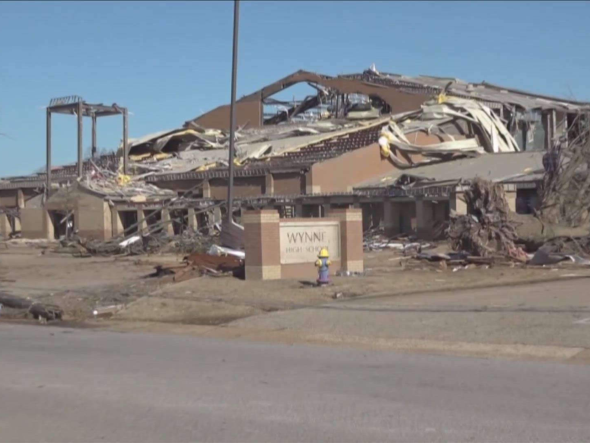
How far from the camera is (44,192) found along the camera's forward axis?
59.1m

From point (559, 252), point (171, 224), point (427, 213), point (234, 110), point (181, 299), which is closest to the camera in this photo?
point (181, 299)

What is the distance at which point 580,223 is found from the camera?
28.6 metres

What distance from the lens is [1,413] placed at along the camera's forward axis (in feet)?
32.3

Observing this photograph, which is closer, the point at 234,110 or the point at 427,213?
the point at 234,110

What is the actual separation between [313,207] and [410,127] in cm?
918

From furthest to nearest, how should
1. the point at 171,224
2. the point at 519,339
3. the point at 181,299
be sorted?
the point at 171,224, the point at 181,299, the point at 519,339

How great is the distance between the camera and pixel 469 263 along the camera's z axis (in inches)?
1032

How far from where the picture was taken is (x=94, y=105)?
59679 millimetres

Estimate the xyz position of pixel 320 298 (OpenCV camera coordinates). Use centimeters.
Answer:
(59, 181, 2084)

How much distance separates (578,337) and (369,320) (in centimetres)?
441

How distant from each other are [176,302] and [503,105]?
127ft

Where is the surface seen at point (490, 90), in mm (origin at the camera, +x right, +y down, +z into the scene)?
(14456, -9676, 64946)

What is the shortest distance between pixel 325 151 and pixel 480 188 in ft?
82.2

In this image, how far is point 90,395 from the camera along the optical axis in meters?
10.7

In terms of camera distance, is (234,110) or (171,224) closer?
(234,110)

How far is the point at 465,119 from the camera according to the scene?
169ft

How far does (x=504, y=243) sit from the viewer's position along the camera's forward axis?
87.2 feet

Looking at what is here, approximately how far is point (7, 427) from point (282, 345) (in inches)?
247

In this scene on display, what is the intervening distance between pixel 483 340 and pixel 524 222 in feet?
44.1

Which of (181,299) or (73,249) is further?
(73,249)

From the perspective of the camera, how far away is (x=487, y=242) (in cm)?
2667

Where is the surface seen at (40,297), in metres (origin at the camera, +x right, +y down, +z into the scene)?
(-6.56, 1.95, 23.03)
